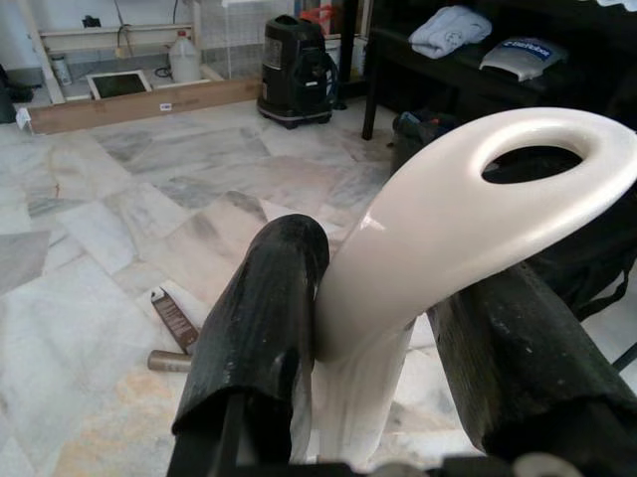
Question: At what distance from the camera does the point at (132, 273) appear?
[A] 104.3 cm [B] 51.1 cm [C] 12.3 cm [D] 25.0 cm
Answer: A

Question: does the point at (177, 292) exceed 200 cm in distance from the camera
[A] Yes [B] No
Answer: B

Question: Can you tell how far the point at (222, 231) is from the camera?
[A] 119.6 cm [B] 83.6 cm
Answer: A

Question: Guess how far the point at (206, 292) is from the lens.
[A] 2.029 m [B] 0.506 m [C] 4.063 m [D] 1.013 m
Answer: D

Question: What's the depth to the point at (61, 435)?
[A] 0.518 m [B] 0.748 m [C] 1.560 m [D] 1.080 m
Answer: B

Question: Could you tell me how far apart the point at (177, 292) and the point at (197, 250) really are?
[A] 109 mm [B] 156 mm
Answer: B

